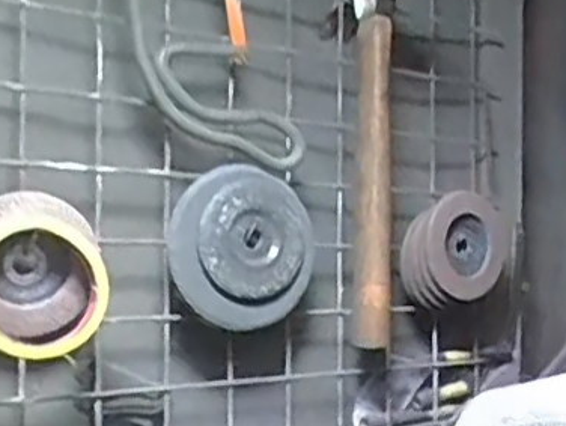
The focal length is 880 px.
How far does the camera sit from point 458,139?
2.704ft

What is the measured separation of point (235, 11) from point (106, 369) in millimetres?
285

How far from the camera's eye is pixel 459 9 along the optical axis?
2.704 feet

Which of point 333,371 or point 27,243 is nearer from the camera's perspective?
point 27,243

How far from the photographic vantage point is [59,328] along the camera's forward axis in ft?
2.01

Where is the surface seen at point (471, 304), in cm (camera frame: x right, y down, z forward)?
(16.8, 8.2, 77.0)

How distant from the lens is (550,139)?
0.94 metres

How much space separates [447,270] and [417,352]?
91 mm

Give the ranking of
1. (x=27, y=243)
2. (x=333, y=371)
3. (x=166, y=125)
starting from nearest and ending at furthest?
(x=27, y=243) → (x=166, y=125) → (x=333, y=371)

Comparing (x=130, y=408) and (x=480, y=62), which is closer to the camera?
(x=130, y=408)

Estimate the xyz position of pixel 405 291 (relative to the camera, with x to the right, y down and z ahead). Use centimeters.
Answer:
(11.0, 7.0, 77.9)

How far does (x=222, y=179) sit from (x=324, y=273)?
0.464ft

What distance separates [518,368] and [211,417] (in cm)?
33.4

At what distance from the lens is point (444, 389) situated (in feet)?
2.63

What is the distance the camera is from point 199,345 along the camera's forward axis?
0.68m

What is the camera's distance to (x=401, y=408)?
2.574 feet

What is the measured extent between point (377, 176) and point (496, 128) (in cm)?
17.9

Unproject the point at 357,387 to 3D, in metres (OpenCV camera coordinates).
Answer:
(0.065, 0.154, 0.767)

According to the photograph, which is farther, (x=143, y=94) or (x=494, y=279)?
(x=494, y=279)

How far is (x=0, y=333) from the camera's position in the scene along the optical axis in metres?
0.57

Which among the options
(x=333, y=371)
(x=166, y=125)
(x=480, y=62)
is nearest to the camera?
(x=166, y=125)

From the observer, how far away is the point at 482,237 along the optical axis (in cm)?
77.5

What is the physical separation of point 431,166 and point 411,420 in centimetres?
23.5
